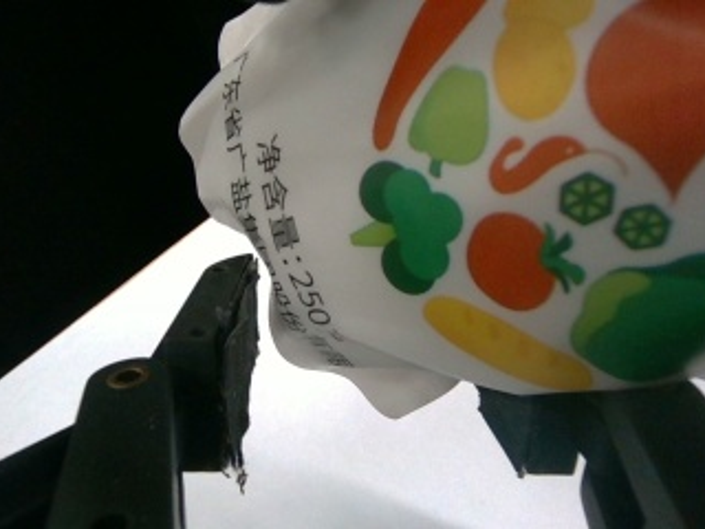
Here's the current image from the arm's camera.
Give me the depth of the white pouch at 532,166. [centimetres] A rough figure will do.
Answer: ~5 cm
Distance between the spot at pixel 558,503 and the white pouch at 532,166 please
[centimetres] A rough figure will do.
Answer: ~15 cm
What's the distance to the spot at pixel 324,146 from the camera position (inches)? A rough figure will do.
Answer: ~3 in
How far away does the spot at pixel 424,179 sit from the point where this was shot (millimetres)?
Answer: ~61 mm
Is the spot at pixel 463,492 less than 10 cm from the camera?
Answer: no
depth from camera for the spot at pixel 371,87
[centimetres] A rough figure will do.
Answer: ~6 cm
